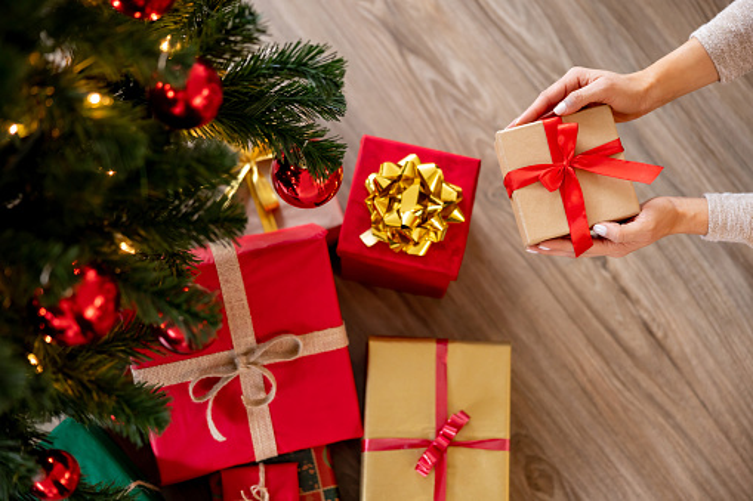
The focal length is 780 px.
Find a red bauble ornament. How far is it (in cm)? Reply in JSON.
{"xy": [83, 311], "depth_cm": 69.4}
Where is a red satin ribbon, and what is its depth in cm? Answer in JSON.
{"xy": [570, 179], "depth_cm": 100.2}
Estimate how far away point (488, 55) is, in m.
1.33
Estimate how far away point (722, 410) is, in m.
1.29
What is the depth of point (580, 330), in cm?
129.7
